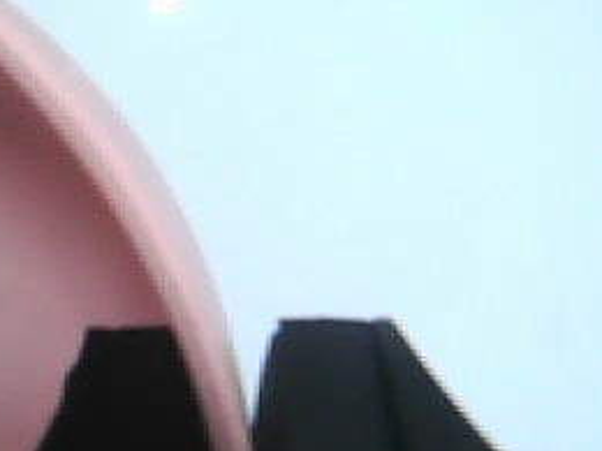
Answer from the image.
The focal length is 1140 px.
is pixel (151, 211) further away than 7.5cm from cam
yep
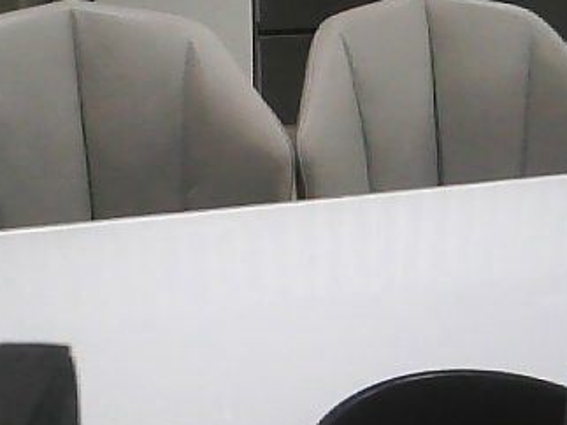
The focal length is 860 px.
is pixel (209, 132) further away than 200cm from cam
nope
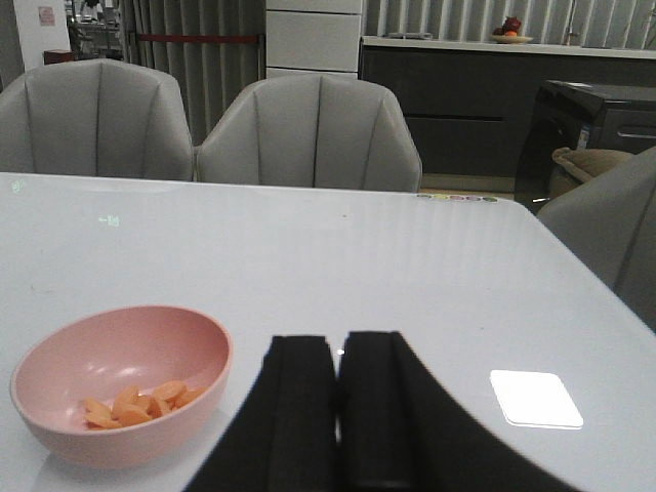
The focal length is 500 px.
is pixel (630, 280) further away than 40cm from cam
yep
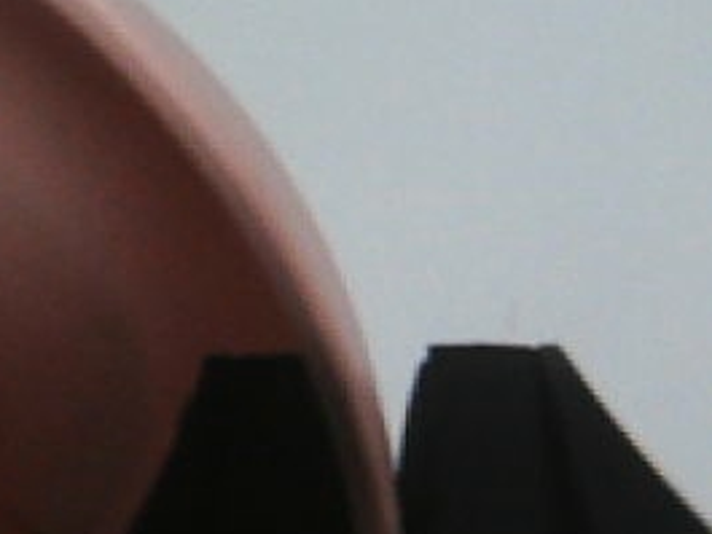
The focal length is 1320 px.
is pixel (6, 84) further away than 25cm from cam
nope
